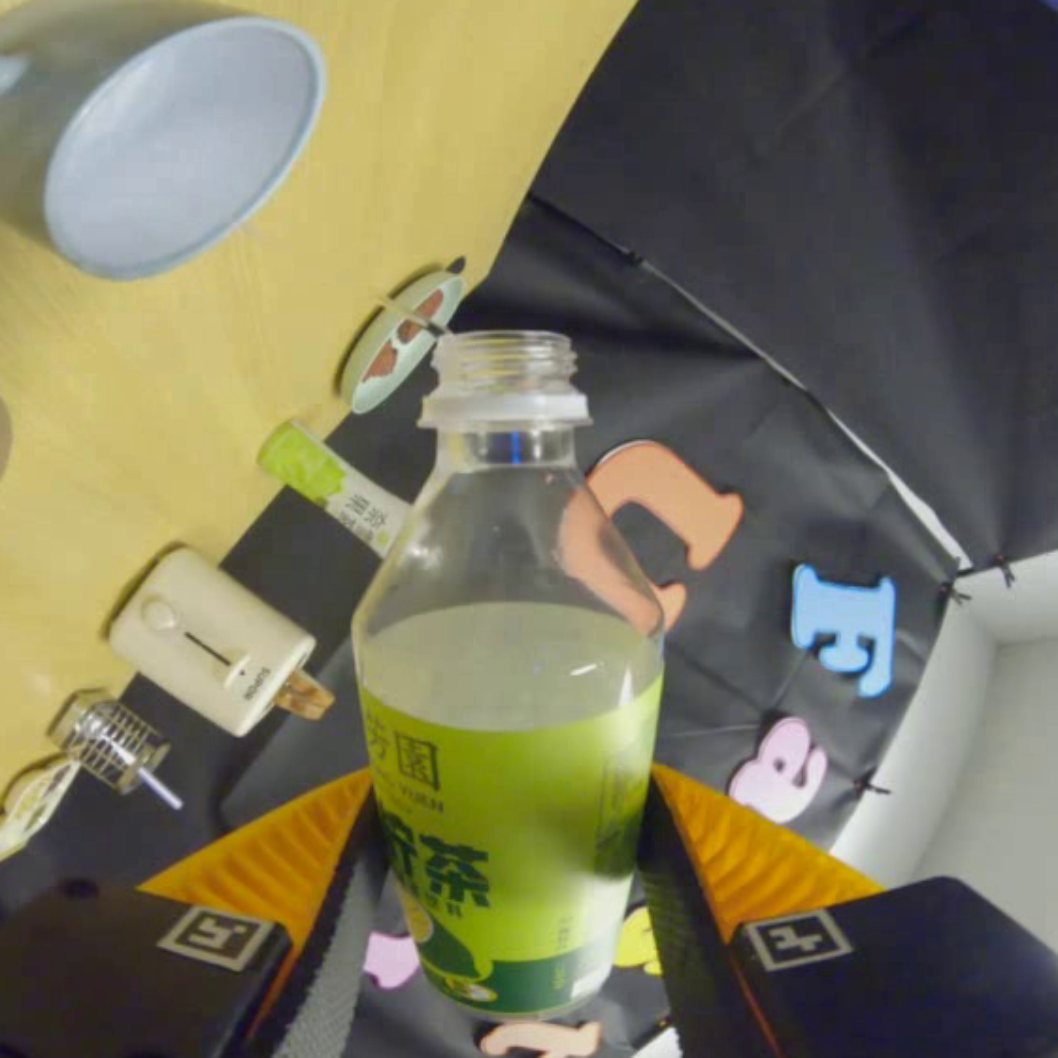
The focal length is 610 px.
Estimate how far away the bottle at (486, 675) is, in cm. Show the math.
Actual span ≈ 5.6 cm
Edges: (359, 675), (661, 675)
Span in pixels = 661 − 359 = 302 px
Distance from the camera = focal length × actual span / span in pixels = 610 × 5.6 / 302 = 11.3 cm
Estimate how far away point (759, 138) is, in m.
0.703
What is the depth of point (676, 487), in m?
0.983
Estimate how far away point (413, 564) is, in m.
0.112
